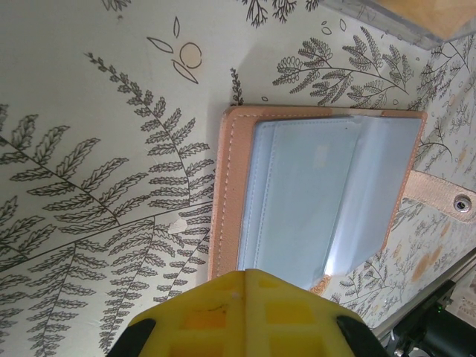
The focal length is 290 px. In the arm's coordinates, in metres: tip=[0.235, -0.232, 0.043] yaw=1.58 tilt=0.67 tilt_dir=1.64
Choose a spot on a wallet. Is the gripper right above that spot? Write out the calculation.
Wallet: at (313, 180)
Spot straight below the gripper: (204, 247)
Gap right in the image ~ 0.053 m
Gap up in the image ~ 0.016 m
Image right, in the arm's axes = (cos(yaw), sin(yaw)) = (cos(1.58), sin(1.58)) = (-0.009, 1.000)
Image up, in the arm's axes = (-sin(yaw), cos(yaw)) = (-1.000, -0.009)
Move = gap right * image right + gap up * image up = 0.053 * (-0.009, 1.000) + 0.016 * (-1.000, -0.009) = (-0.016, 0.053) m
New position = tip + move = (0.235, -0.232) + (-0.016, 0.053) = (0.219, -0.179) m
Distance to move = sqrt((-0.016)**2 + 0.053**2) = 0.055 m
Lined up (within 0.02 m)? 0.055 >= 0.02, so no
